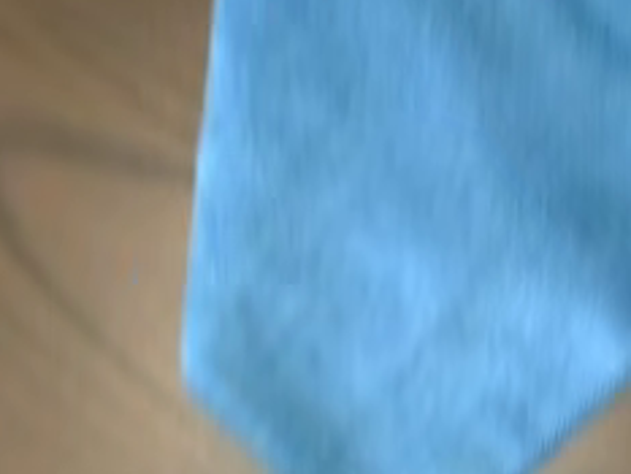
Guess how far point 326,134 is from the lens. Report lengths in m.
0.223 m
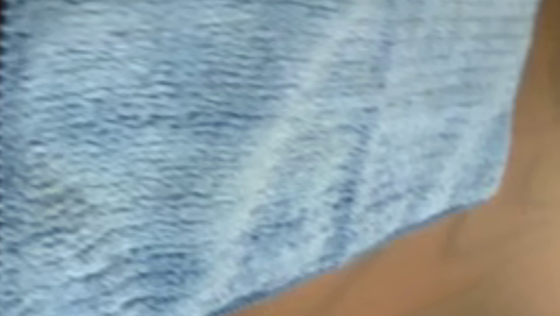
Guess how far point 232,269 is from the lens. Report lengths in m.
0.218 m
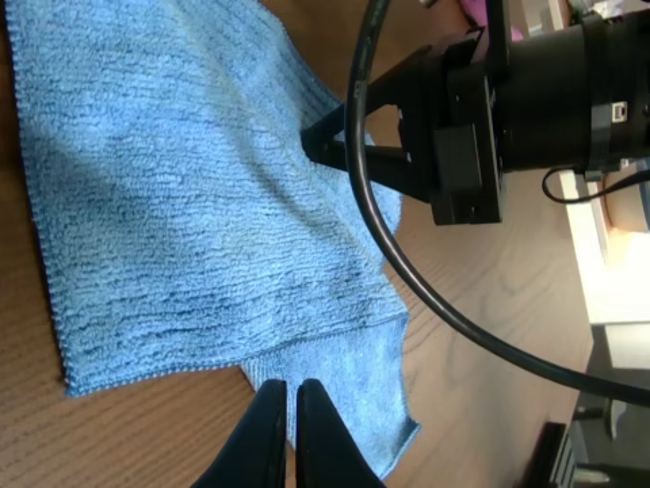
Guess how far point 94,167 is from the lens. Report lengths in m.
0.147 m
